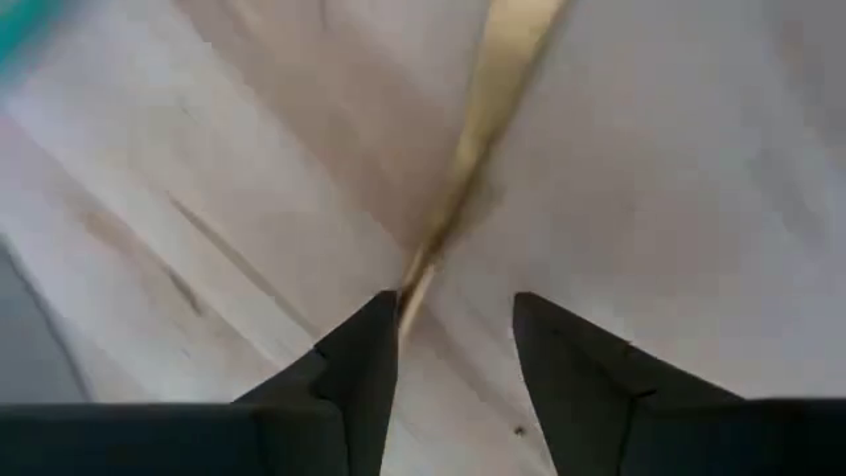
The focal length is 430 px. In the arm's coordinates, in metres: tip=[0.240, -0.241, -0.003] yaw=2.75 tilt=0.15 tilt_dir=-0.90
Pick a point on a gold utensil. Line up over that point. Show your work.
Gold utensil: pixel (492, 98)
Where the gripper would land: (463, 304)
Offset right in the image ~ 0.006 m
Offset up in the image ~ 0.052 m
Image right, in the arm's axes = (cos(yaw), sin(yaw)) = (cos(2.75), sin(2.75)) = (-0.924, 0.382)
Image up, in the arm's axes = (-sin(yaw), cos(yaw)) = (-0.382, -0.924)
Move = offset right * image right + offset up * image up = 0.006 * (-0.924, 0.382) + 0.052 * (-0.382, -0.924) = (-0.025, -0.046) m
Goal = tip + move = (0.240, -0.241) + (-0.025, -0.046) = (0.215, -0.287) m
Length of the move = sqrt((-0.025)**2 + (-0.046)**2) = 0.052 m
Lined up to begin with (within 0.02 m)? 0.052 >= 0.02, so no
